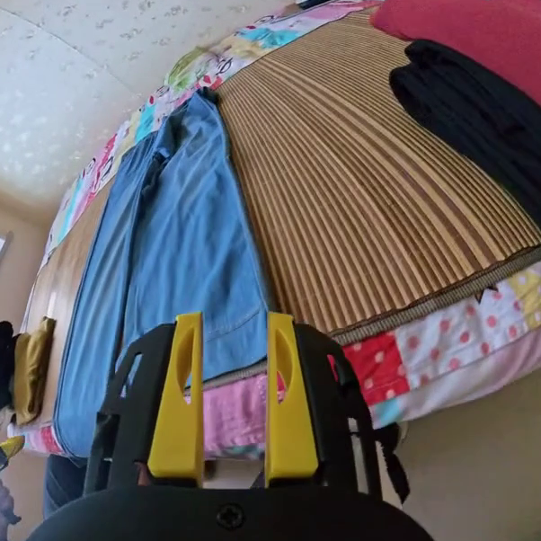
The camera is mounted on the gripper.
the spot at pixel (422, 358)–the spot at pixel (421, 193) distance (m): 0.159
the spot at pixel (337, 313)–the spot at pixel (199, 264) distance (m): 0.194
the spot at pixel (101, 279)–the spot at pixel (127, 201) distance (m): 0.232
